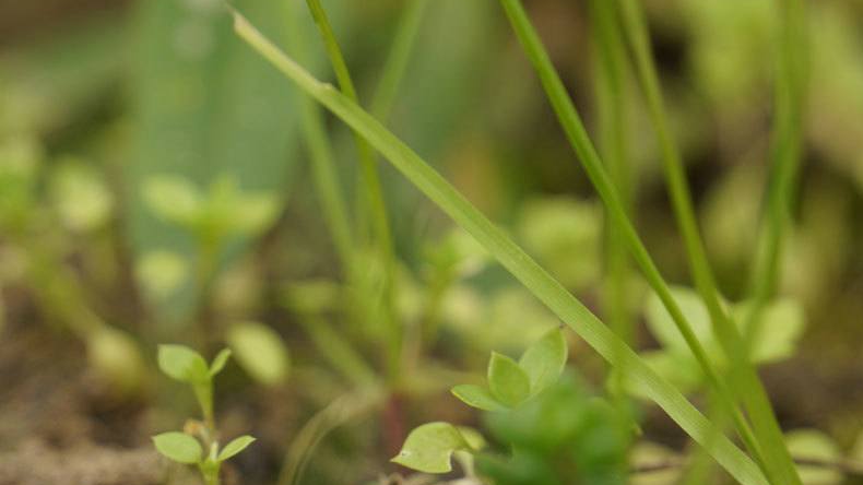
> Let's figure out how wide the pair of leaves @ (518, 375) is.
0.5cm
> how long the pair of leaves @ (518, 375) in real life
1.1cm
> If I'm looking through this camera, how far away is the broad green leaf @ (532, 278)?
15.3cm
